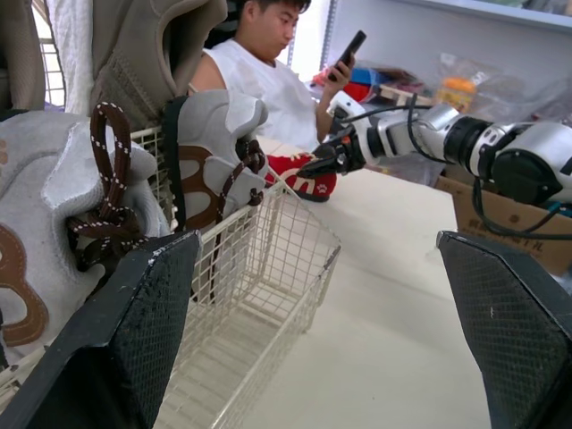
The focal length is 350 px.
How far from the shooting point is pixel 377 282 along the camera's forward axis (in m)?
0.442

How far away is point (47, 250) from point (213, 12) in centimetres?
18.1

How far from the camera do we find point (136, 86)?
8.84 inches

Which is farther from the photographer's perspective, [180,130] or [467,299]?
[180,130]

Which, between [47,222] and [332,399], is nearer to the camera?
[47,222]

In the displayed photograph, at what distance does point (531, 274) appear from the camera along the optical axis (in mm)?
67

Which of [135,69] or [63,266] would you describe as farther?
[135,69]

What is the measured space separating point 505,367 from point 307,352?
282 millimetres

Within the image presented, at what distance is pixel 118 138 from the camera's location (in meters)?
0.108

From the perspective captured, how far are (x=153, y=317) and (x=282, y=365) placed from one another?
27.3cm

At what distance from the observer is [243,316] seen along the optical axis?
354 mm

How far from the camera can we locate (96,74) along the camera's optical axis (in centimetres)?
22.7

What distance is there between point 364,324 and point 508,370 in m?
0.322

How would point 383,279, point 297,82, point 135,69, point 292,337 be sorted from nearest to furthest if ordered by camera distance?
point 135,69
point 292,337
point 383,279
point 297,82

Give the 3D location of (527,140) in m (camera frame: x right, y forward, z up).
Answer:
(0.240, 0.350, 0.071)

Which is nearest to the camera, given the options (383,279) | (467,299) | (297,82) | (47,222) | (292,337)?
(467,299)

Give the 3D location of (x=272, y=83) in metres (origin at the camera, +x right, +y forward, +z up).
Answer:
(-0.050, 1.084, 0.396)

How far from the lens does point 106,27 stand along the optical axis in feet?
0.707

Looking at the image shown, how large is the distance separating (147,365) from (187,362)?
25.7 centimetres

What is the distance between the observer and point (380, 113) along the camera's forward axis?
1.676 ft

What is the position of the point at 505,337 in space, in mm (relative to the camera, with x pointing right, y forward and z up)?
(45, 72, -26)

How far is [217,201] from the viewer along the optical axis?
0.781 ft

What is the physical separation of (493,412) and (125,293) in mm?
76
